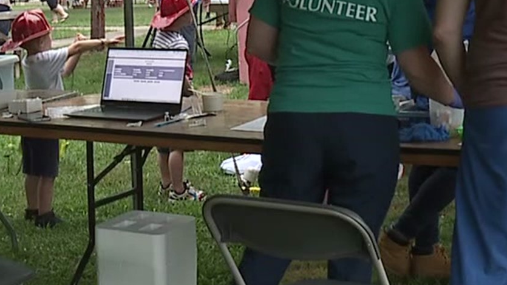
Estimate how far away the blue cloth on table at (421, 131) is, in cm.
316.2
